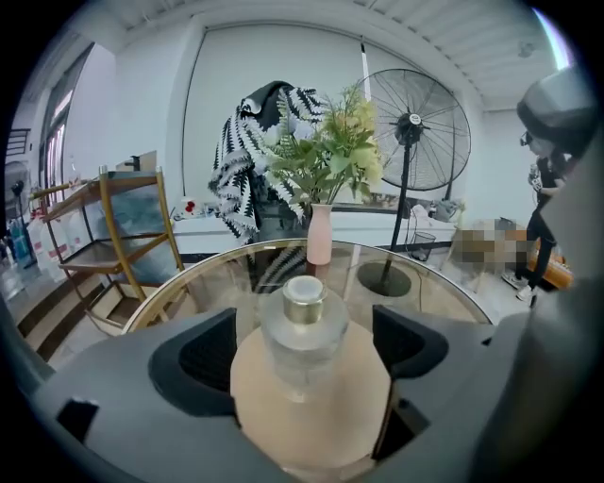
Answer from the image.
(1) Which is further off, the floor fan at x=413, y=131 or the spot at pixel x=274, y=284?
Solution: The floor fan at x=413, y=131.
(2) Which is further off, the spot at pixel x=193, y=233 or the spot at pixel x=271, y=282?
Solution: The spot at pixel x=193, y=233.
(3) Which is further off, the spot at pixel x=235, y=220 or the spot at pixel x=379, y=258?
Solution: The spot at pixel x=235, y=220.
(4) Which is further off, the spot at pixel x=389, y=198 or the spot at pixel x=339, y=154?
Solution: The spot at pixel x=389, y=198.
